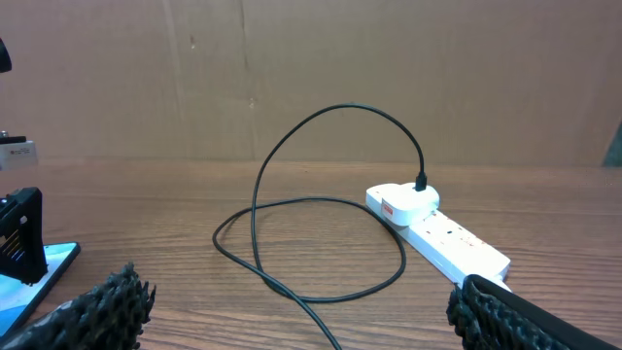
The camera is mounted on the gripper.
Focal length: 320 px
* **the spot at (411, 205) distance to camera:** 37.9 cm
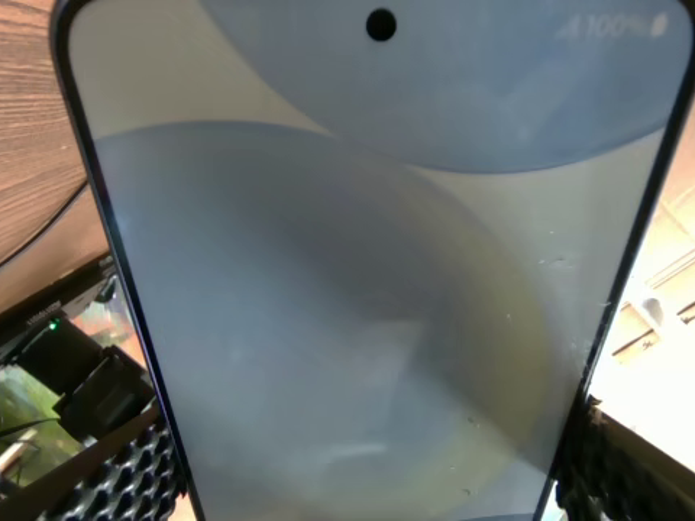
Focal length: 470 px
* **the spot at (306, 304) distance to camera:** 7.6 cm
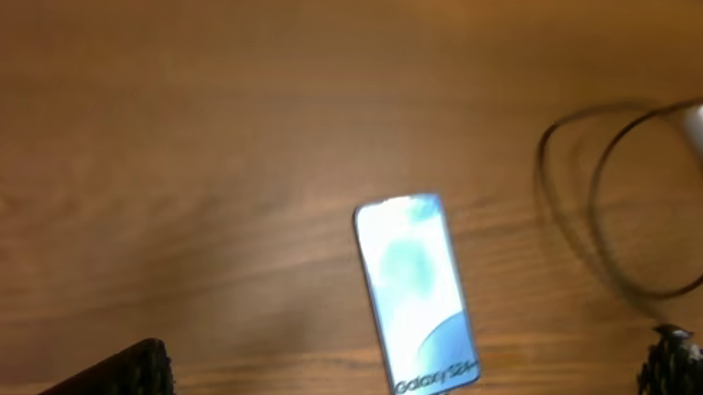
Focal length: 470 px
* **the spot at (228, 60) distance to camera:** 38.3 cm
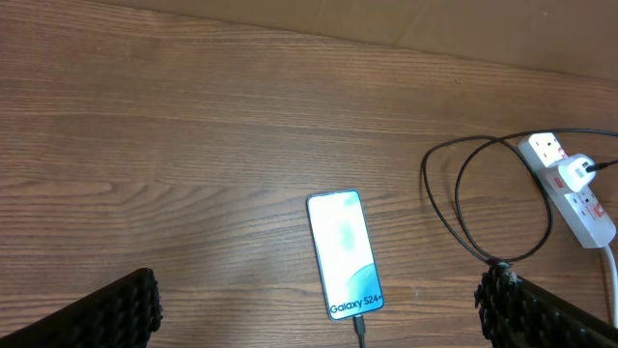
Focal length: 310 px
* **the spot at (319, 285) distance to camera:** 39.7 cm
